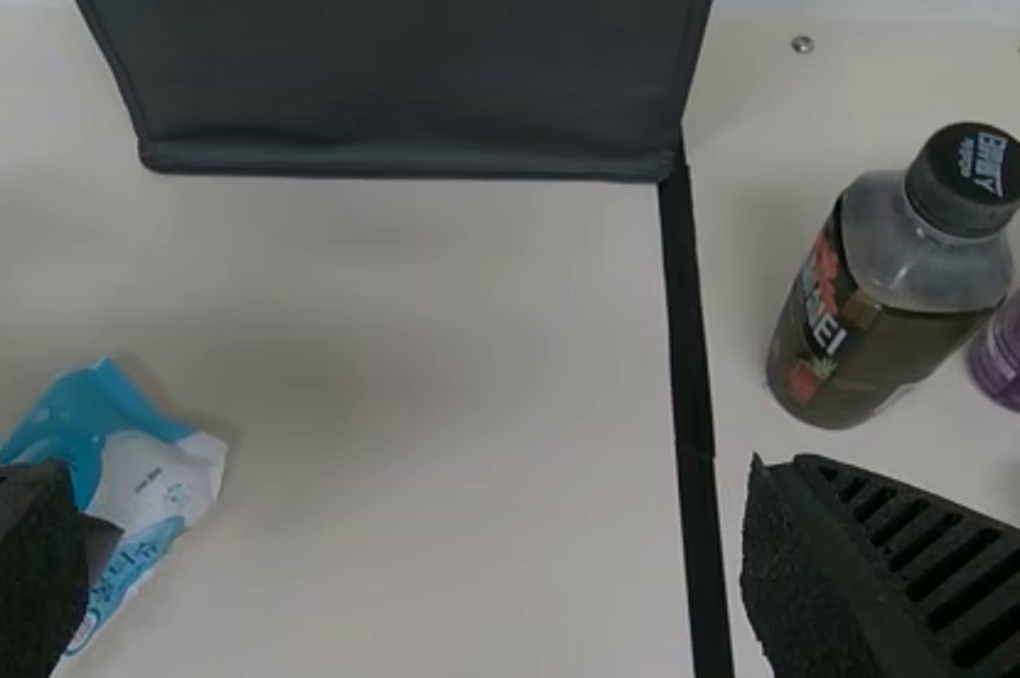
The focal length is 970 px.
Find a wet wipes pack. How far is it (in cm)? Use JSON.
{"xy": [146, 472], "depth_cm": 41.2}
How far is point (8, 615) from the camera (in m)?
0.093
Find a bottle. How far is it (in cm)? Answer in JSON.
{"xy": [905, 271], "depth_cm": 36.9}
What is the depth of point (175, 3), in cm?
44.5
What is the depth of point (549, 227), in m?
0.532
